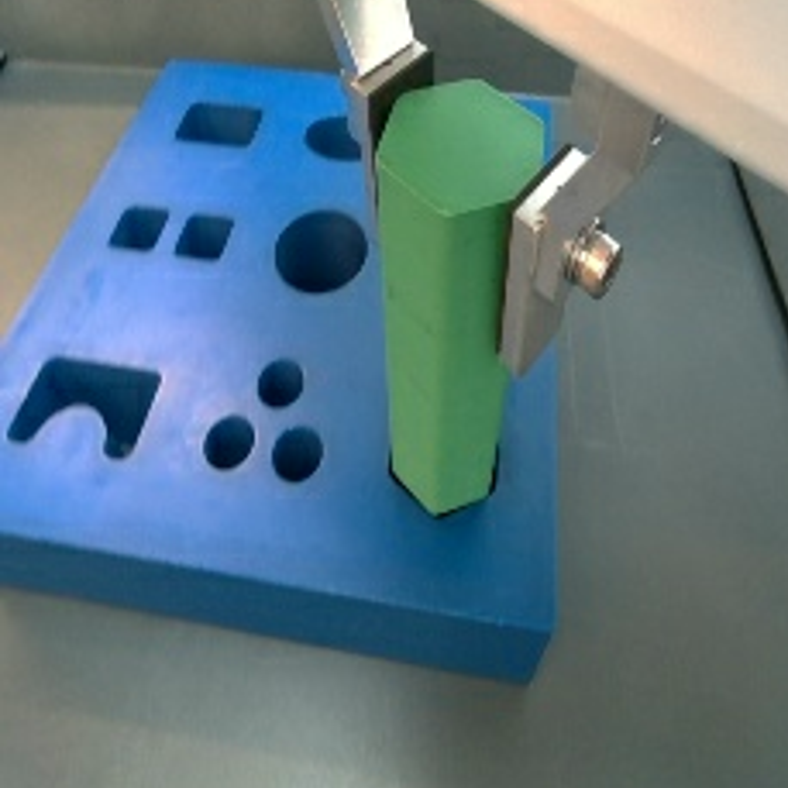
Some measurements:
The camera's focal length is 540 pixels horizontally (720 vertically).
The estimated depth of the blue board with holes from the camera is 21.2 centimetres.
